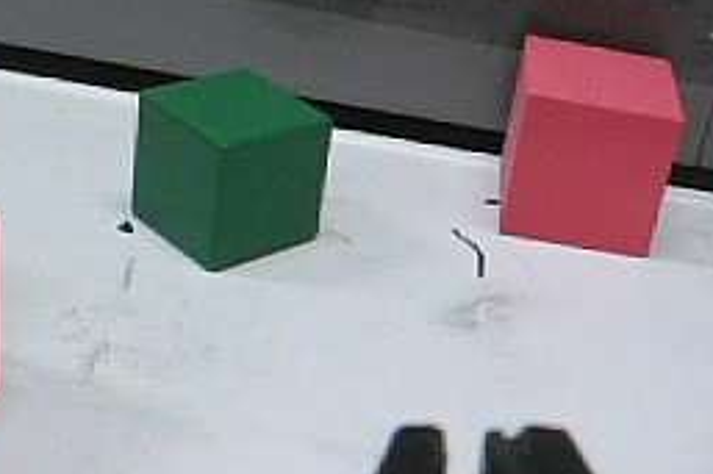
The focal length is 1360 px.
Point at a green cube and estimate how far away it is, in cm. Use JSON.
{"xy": [231, 151], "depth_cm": 44.1}
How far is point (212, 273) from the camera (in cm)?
46.0
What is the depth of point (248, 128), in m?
0.451
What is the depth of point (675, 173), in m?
0.586
